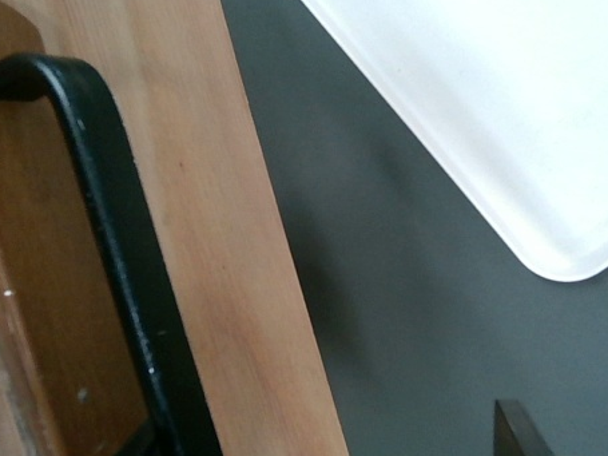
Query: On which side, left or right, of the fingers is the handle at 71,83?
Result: Left.
